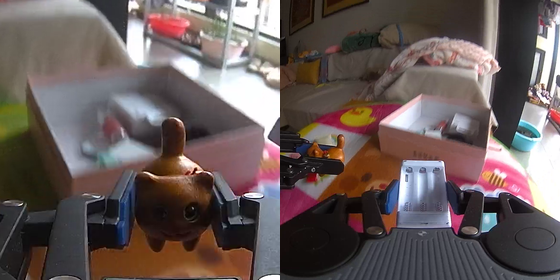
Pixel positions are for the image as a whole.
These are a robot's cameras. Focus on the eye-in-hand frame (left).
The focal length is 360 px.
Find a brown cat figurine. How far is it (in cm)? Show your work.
Location: (174, 199)
Edge pixels: (135, 185), (213, 185)
Apparent span = 213 - 135 = 78 px
Real span ≈ 2.8 cm
Distance = focal length * real span / apparent span = 360 * 2.8 / 78 = 12.9 cm
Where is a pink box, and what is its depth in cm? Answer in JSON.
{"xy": [53, 141], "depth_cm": 29.0}
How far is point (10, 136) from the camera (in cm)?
40.5
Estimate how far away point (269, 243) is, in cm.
7.5
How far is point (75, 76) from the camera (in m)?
0.43
